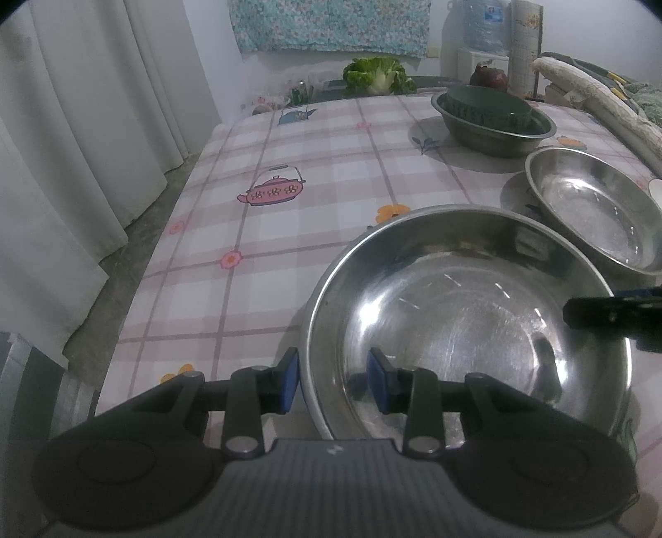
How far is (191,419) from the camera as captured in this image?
2.71 inches

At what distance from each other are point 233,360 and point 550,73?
1.02 meters

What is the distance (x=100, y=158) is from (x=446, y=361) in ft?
4.66

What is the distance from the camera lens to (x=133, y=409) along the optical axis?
0.06m

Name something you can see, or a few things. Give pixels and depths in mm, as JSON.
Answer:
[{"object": "table", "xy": [290, 174], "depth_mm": 340}, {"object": "lettuce", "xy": [379, 75], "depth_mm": 575}, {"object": "large steel bowl", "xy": [468, 315], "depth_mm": 182}]

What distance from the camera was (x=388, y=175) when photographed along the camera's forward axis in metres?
0.31

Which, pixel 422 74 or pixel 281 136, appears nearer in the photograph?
pixel 281 136

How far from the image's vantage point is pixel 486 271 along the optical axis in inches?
7.68

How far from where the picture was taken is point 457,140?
35.0 centimetres

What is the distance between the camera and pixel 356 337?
0.18 metres

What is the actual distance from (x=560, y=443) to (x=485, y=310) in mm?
142

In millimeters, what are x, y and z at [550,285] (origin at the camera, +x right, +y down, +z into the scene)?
(146, 3, 172)

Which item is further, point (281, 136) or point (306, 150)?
point (281, 136)

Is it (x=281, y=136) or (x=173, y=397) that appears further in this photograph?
(x=281, y=136)

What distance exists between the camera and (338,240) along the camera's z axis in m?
0.26

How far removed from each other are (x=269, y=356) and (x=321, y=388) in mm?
63

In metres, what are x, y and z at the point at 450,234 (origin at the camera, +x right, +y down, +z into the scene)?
(0.079, -0.032, 0.199)

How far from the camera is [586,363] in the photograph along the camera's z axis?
0.438ft
